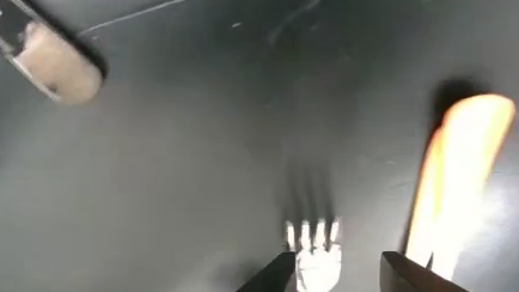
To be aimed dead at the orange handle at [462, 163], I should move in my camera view up.
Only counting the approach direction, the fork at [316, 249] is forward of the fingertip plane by 1.9 inches.
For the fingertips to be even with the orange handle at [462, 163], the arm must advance 1.2 inches.
